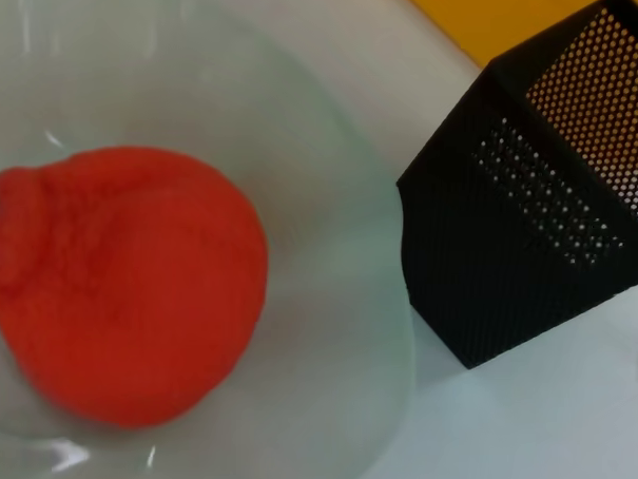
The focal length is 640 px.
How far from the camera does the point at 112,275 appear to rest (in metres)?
0.18

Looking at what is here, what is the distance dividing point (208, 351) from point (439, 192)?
0.299 feet

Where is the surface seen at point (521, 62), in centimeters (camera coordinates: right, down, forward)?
(6.0, -5.3, 19.3)

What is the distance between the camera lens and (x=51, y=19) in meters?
0.23

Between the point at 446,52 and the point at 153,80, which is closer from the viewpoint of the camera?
the point at 153,80

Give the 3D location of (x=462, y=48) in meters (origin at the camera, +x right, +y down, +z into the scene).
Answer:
(0.074, -0.099, 0.333)

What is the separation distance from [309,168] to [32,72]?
10.9 cm

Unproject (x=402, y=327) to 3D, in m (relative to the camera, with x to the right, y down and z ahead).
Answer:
(0.026, 0.028, 0.203)

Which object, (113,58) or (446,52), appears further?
(446,52)

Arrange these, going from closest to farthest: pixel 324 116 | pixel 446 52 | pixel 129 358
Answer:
pixel 129 358 → pixel 324 116 → pixel 446 52

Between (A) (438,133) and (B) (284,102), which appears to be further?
(B) (284,102)

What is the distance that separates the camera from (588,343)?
28.0cm

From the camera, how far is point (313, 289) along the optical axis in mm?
225

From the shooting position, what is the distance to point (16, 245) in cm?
17.4

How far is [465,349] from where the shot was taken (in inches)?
9.83

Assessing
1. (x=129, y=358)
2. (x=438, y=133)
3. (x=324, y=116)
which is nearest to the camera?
(x=129, y=358)

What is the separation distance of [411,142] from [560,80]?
0.259ft

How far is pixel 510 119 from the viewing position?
0.18m

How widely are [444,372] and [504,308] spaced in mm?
48

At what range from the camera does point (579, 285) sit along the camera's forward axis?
0.627 ft

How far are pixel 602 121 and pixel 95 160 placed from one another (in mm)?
176

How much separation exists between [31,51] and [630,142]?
0.22 metres

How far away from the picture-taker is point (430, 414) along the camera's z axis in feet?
0.81
